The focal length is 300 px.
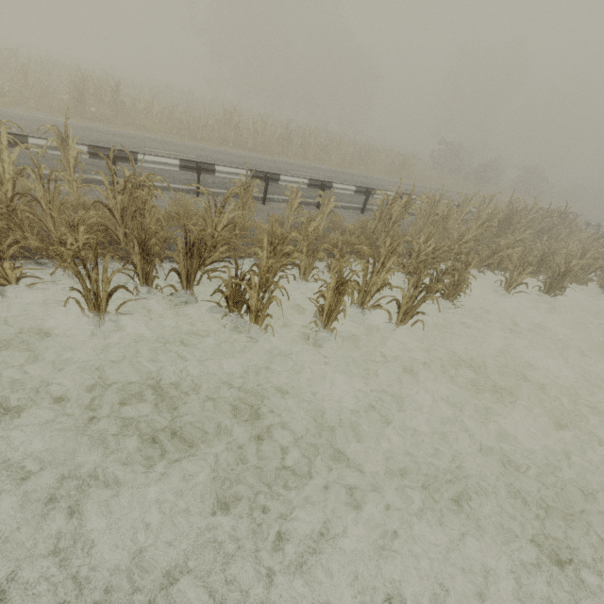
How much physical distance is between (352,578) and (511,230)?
1390 cm

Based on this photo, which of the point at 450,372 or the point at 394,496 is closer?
the point at 394,496

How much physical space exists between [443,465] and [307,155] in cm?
2048

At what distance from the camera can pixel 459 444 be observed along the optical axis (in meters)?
4.62

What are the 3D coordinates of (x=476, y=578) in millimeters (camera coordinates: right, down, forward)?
(1856, 2942, 3219)

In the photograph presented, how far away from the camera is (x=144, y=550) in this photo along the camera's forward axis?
2775 mm

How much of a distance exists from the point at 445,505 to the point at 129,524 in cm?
360

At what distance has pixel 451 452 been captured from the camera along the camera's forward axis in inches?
176

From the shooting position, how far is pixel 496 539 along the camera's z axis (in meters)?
3.60

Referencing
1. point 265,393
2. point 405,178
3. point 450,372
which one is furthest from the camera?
point 405,178

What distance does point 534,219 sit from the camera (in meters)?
13.1

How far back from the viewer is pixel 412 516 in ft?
11.8

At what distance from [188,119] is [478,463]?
1853 cm

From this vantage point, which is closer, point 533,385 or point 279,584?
point 279,584

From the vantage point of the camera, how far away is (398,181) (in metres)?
20.0

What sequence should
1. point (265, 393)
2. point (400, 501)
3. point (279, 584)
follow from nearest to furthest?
1. point (279, 584)
2. point (400, 501)
3. point (265, 393)

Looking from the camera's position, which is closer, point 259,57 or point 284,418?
point 284,418

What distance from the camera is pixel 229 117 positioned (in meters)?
16.4

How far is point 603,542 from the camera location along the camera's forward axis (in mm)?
3885

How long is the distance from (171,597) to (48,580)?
1.00 metres
